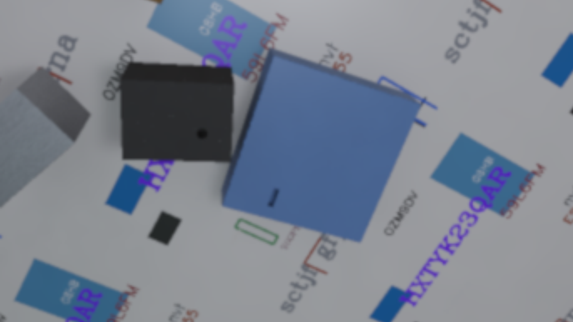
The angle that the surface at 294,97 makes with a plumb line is 90°.
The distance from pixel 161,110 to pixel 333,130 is 13 cm.
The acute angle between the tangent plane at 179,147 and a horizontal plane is 0°.
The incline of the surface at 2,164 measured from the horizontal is 0°.
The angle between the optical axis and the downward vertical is 22°.
